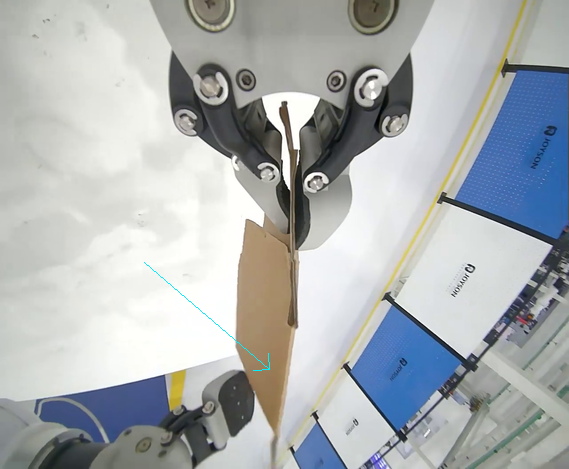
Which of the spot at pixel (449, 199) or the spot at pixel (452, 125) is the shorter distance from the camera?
spot at pixel (452, 125)
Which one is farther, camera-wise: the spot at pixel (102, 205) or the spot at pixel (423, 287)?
spot at pixel (423, 287)
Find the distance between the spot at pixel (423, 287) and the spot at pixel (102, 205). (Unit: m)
2.82
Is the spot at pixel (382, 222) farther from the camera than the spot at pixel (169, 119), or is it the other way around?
spot at pixel (382, 222)
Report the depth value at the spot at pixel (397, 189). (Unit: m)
1.77
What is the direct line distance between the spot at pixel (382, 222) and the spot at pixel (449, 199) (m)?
0.87
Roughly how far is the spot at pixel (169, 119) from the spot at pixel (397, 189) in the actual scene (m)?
1.82
